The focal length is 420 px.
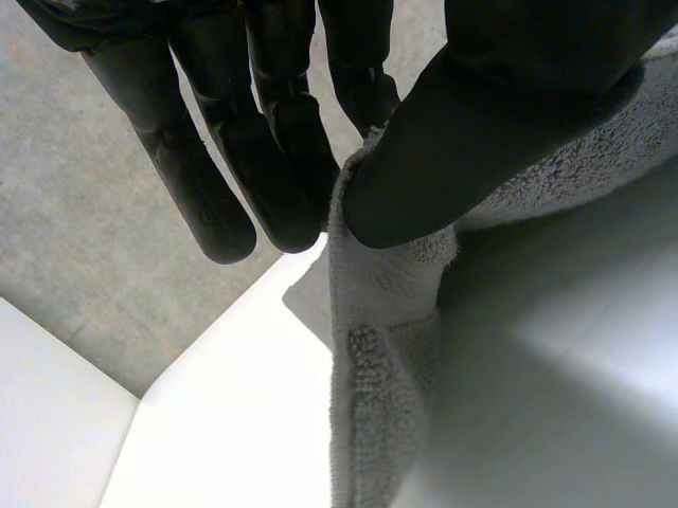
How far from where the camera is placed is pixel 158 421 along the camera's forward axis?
525 mm

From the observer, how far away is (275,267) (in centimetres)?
66.7

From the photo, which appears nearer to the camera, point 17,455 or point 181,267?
point 17,455

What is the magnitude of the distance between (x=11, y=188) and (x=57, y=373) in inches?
10.31

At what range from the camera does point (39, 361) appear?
1.784ft

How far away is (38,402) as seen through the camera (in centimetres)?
49.1

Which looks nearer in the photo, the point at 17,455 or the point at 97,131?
the point at 17,455

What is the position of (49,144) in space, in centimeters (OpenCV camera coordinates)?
(-40.3, -15.7, 57.1)

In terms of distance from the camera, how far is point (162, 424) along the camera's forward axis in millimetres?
508

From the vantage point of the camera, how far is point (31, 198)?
577 mm

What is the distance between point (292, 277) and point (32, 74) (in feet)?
1.452

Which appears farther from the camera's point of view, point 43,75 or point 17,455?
point 43,75

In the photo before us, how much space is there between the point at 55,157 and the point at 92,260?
153mm

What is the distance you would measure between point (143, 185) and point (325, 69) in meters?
0.331

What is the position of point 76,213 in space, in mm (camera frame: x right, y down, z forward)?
(-380, -64, 595)

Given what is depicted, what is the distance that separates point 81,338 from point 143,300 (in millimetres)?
107

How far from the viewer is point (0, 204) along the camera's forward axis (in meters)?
0.569

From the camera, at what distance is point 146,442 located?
0.496 metres

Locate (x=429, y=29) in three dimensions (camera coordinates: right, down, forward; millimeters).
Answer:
(148, -378, 681)

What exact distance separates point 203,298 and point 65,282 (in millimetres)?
198

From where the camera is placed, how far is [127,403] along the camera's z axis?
0.620m
